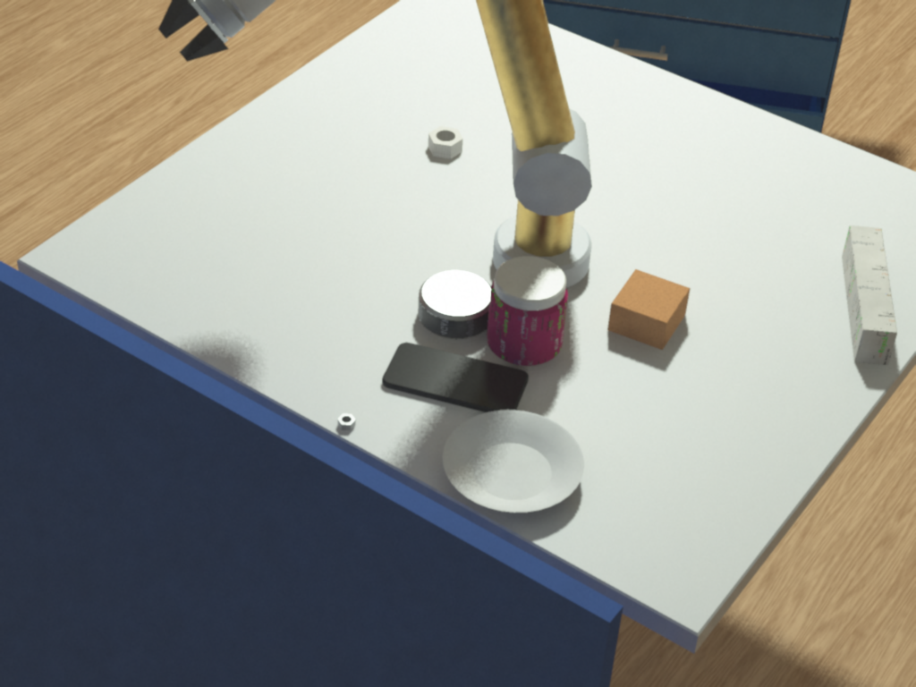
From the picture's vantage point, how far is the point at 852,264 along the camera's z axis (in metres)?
1.98

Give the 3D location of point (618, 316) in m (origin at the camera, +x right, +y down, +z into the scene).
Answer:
(0.178, -0.030, 1.919)

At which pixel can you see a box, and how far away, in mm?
(648, 309), 1908 mm

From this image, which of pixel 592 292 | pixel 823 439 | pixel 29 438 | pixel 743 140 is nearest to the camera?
pixel 29 438

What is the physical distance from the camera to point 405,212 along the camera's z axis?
2.08m

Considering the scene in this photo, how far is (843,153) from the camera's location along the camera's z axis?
221.6 centimetres

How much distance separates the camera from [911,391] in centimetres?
288.4

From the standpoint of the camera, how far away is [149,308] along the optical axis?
1.93 meters

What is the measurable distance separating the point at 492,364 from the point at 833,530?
97.1 centimetres

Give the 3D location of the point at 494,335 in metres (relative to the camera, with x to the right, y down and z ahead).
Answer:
(0.039, -0.008, 1.879)

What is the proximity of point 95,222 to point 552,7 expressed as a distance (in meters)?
1.25

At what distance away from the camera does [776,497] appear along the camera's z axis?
5.773 ft

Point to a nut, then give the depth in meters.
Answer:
(346,419), 1.811 meters

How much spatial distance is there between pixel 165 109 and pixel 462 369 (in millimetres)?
1701

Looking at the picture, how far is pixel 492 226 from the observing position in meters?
2.07

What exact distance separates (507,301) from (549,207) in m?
0.14

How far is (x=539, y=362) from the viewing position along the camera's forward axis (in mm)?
1883

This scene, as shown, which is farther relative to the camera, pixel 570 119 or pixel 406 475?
pixel 570 119

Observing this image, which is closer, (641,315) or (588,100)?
(641,315)
